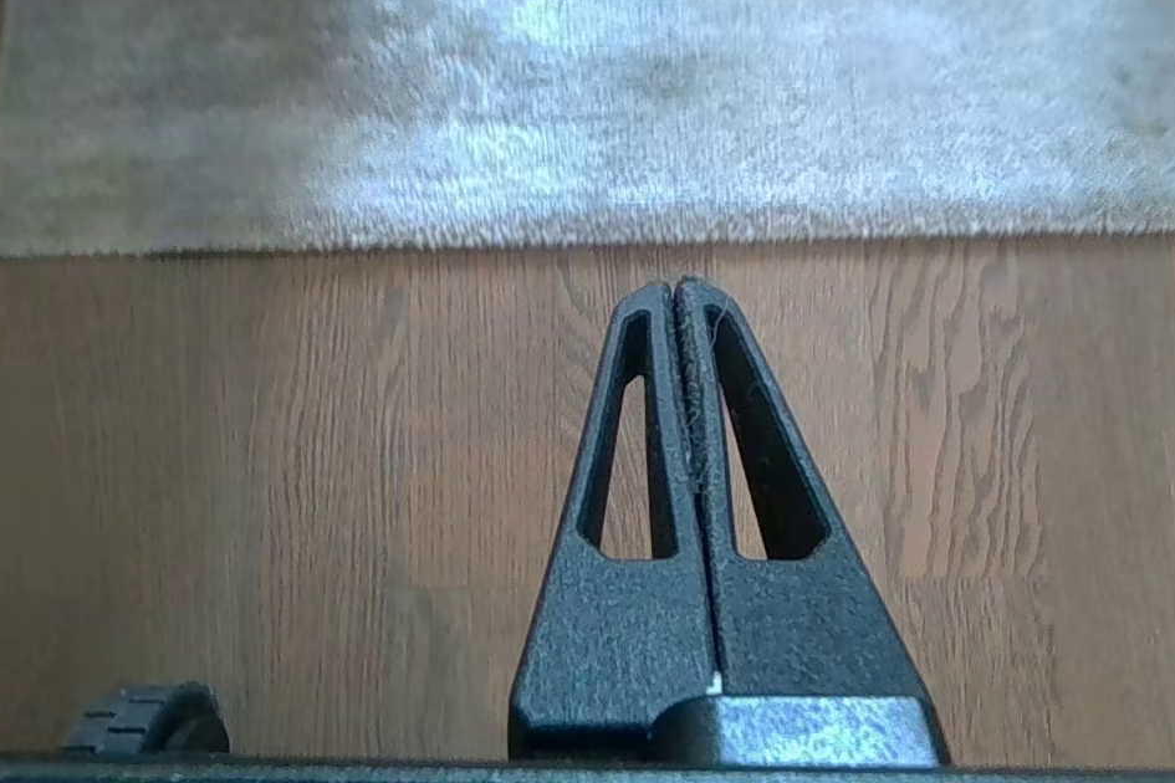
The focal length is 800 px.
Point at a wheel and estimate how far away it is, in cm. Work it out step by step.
Location: (144, 718)
Edge pixels: (80, 721), (222, 717)
Size in the image = sqrt((222 - 80)^2 + (721 - 717)^2) = 142 px
Actual size: about 9.8 cm
Depth = focal length * actual size / size in the image = 800 * 9.8 / 142 = 55.2 cm
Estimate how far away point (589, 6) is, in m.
0.67
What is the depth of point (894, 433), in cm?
61.7
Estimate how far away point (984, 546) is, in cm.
60.3
